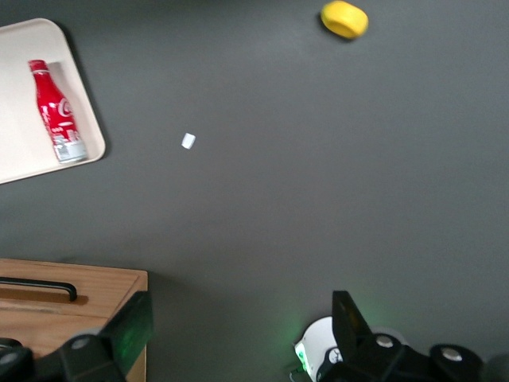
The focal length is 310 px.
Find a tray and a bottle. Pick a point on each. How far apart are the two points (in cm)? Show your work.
Tray: at (27, 155), depth ≈ 62.2 cm
Bottle: at (56, 111), depth ≈ 57.2 cm
Gap in the image plane ≈ 12.1 cm
Depth gap = 62.2 − 57.2 = 5.0 cm
Straight-line distance = √(gap in the image plane² + depth gap²) = √(12.1² + 5.0²) = 13.1 cm
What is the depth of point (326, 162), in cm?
64.9
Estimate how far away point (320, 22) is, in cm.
58.0
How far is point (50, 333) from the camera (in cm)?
47.3
